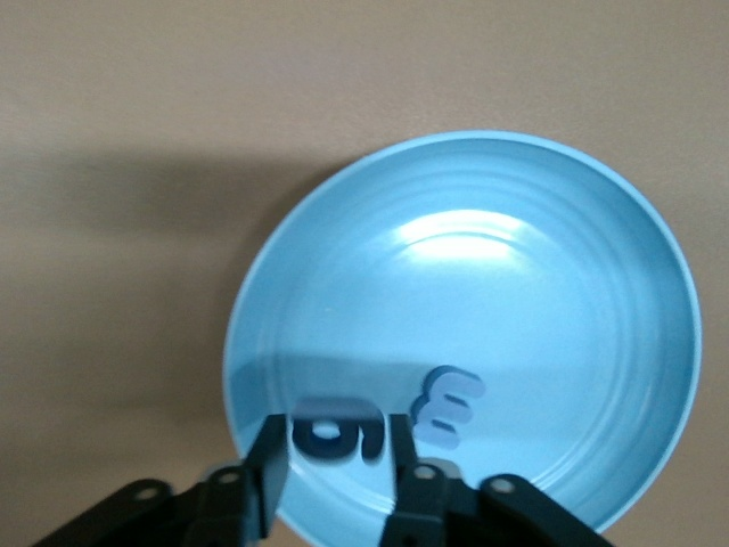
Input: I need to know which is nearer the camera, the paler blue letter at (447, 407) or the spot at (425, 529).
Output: The spot at (425, 529).
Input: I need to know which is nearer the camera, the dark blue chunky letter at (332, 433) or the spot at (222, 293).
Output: The dark blue chunky letter at (332, 433).
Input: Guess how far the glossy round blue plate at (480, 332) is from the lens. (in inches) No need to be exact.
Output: 8 in.
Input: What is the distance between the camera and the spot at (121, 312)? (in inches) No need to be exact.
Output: 7 in.
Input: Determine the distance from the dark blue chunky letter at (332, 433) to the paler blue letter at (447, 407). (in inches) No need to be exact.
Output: 2 in.
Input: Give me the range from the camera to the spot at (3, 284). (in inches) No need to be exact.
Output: 7 in.
